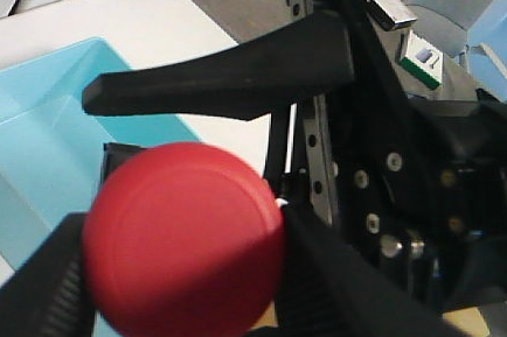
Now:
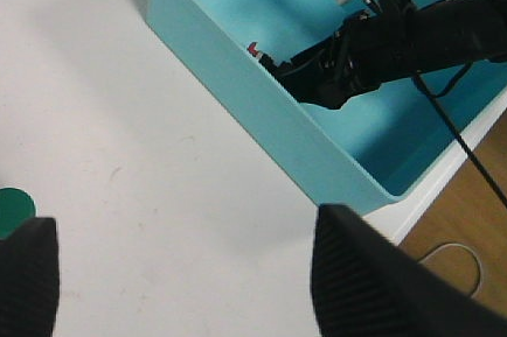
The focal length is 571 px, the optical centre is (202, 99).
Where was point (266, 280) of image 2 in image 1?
out of view
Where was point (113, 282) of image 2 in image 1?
out of view
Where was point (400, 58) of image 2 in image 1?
moved
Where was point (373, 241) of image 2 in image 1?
on the gripper
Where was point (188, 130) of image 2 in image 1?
out of view
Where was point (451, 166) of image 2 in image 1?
hidden
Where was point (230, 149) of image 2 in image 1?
hidden
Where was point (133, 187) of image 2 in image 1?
out of view
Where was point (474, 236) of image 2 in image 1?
out of view
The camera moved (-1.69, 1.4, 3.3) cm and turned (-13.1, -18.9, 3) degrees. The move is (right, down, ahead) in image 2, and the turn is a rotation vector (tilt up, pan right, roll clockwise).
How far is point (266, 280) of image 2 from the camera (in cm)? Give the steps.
Match in image 1: out of view, so can't triangulate
Depth by eye ≈ 52.4 cm
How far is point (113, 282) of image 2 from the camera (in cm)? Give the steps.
Match in image 1: out of view, so can't triangulate
Depth by eye ≈ 49.2 cm
